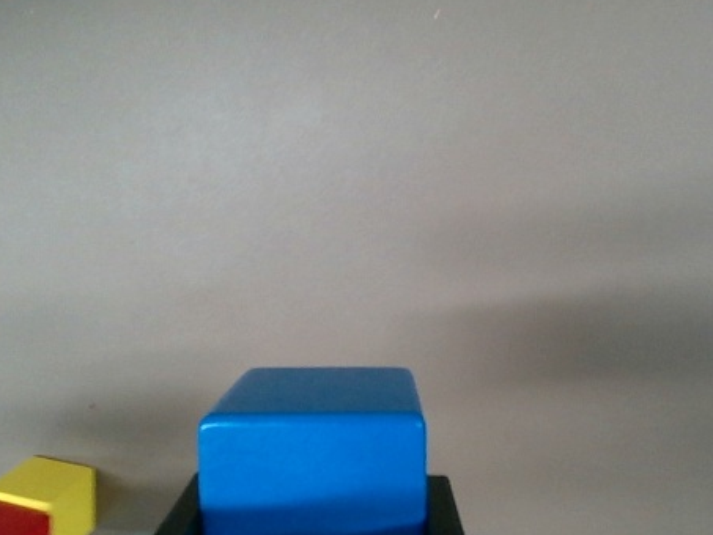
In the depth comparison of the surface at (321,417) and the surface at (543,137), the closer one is the surface at (321,417).
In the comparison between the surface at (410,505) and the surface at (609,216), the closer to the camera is the surface at (410,505).
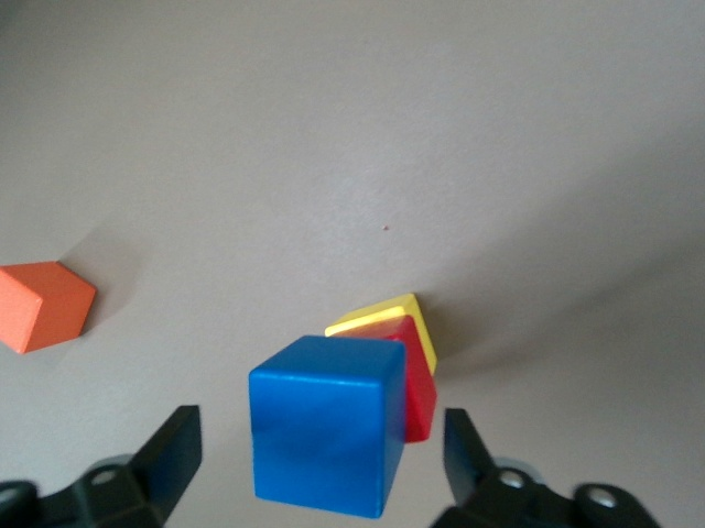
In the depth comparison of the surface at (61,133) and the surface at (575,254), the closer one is the surface at (575,254).
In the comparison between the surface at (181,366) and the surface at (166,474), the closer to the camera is the surface at (166,474).
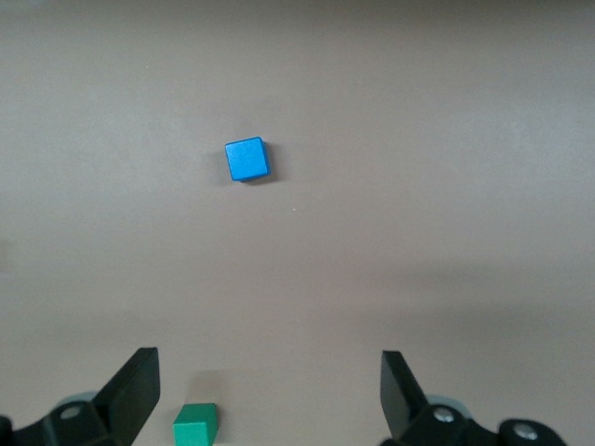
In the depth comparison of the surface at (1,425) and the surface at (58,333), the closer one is the surface at (1,425).
